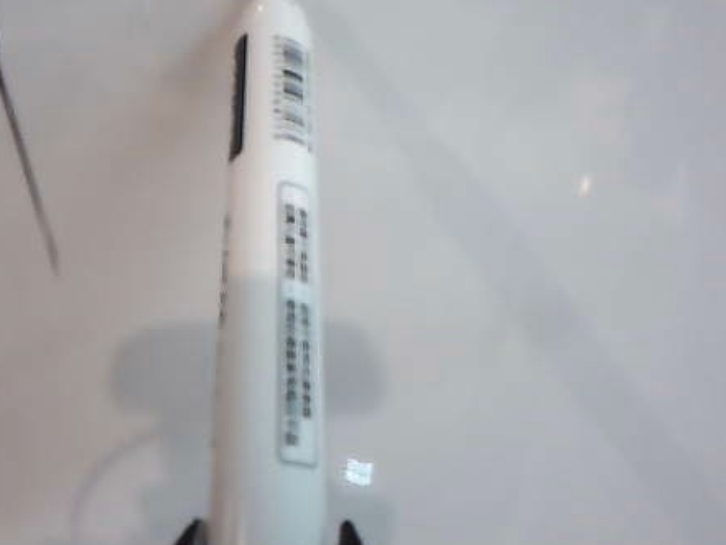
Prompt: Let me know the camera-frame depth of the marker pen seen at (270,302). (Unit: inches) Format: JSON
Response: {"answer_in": 4.4}

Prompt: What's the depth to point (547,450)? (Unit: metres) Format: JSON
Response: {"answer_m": 0.227}

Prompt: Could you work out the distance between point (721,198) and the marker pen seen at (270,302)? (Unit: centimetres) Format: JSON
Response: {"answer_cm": 11.0}

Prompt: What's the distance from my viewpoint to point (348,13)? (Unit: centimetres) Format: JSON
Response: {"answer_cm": 16.1}

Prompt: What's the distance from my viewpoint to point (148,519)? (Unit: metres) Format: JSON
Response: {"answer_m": 0.307}

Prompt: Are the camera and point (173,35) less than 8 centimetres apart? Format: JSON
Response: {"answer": false}

